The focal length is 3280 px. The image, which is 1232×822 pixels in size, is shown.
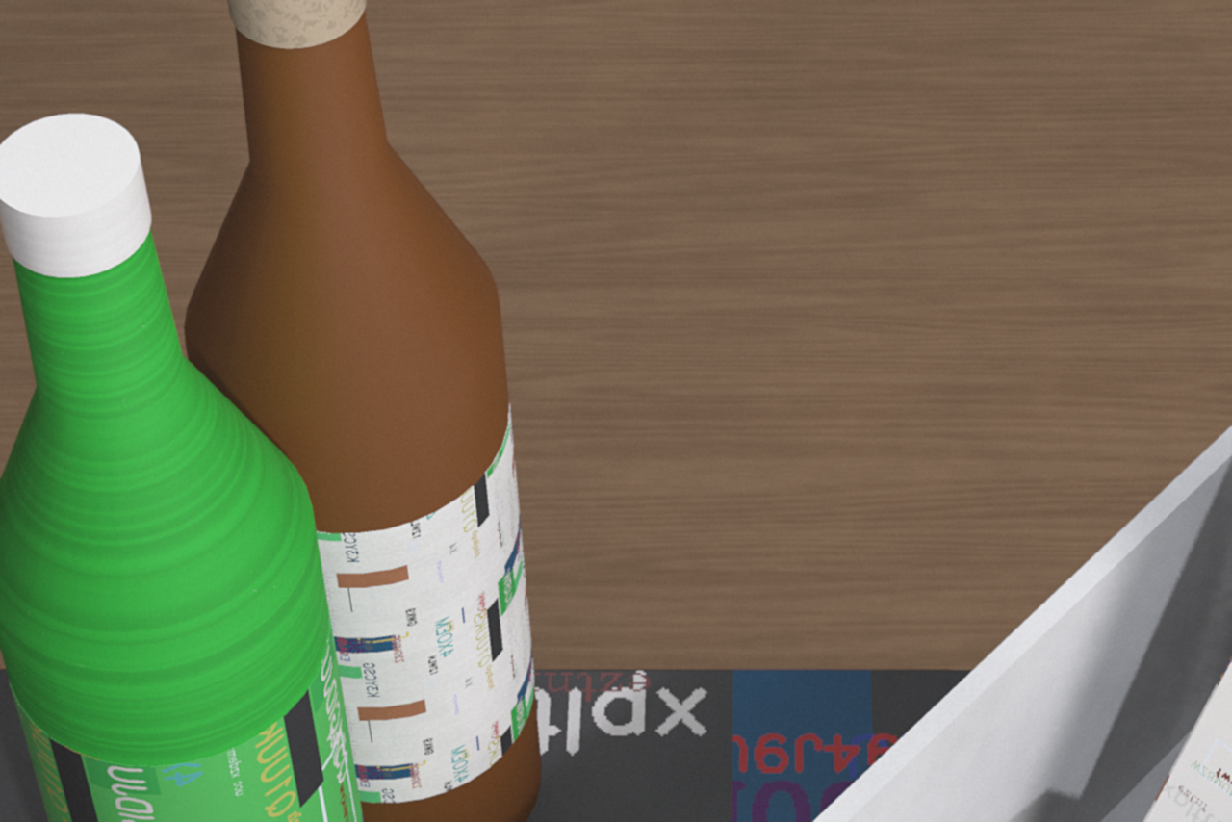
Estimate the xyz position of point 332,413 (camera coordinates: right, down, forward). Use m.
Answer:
(-0.066, 0.001, 0.759)

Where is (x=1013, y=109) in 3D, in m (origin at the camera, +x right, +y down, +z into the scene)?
(0.252, -0.191, 2.080)

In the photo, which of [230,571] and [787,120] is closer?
[230,571]

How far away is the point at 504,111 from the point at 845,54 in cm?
22.4

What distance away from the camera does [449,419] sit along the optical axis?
77.3cm

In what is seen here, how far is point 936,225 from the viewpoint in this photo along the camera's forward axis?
6.600ft

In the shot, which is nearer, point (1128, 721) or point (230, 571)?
point (230, 571)

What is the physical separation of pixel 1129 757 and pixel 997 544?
0.949 m

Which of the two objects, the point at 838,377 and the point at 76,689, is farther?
the point at 838,377

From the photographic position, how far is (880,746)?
36.40 inches

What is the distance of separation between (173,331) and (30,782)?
0.899 feet

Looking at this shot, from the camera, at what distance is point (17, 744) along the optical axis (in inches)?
36.86

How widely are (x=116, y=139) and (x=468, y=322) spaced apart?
0.432ft

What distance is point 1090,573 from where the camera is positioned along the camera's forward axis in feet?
2.656

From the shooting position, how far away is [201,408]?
2.320 feet

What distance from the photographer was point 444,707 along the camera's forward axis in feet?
2.773

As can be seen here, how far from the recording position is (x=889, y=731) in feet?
3.045
